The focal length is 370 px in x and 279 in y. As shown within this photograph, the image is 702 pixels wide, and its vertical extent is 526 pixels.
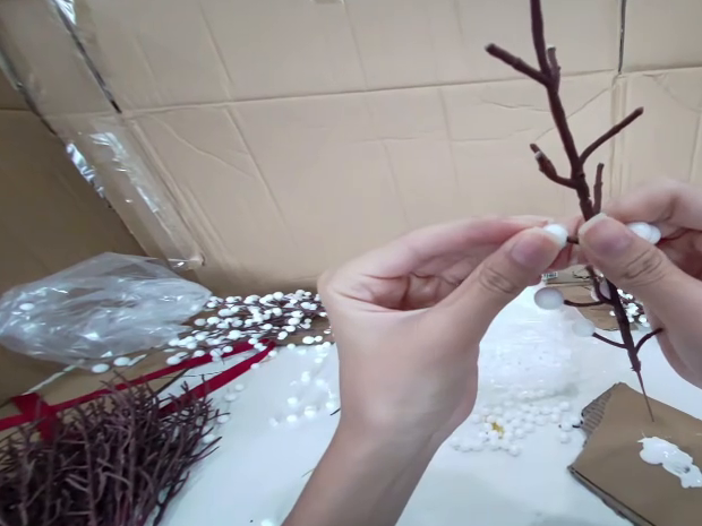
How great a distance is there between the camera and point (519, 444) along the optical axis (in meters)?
0.310

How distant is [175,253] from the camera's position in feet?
2.633

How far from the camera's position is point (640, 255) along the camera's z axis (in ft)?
0.279

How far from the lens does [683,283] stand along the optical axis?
7.5 centimetres

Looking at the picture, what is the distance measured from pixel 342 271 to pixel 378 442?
0.244ft

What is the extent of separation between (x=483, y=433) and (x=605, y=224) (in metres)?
0.348

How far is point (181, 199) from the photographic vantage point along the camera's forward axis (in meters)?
0.756

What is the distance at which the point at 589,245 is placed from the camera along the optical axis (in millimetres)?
90

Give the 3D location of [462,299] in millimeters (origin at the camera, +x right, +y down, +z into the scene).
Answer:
(31, 14, 105)

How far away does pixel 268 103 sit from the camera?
62.1cm

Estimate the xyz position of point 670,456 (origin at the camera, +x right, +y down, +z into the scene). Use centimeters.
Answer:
(25.3, 22.0, 22.6)

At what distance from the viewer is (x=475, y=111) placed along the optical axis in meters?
0.519

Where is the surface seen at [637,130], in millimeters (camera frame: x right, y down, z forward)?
(405, -270, 441)

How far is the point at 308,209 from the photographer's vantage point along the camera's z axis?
702mm
